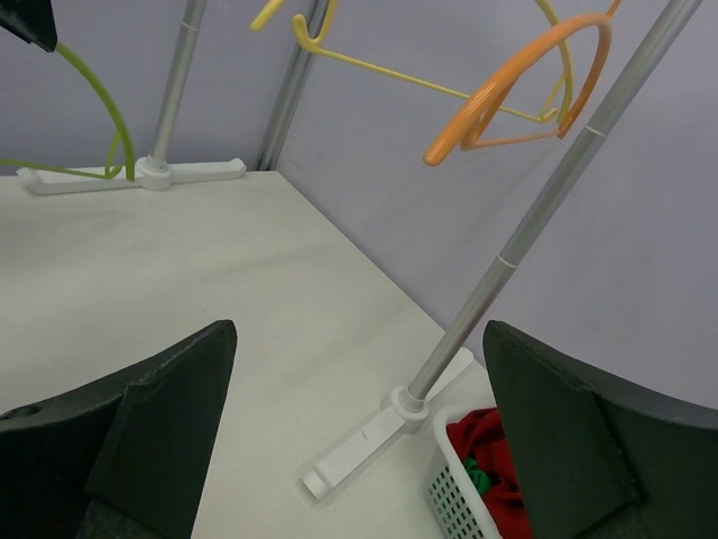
[request] Distance the end effector must still advance to draw even with the white basket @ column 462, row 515 in cm?
[reply] 1.2 cm
[request] Relative to where the hand is now, is the white basket left or right?
[reply] right
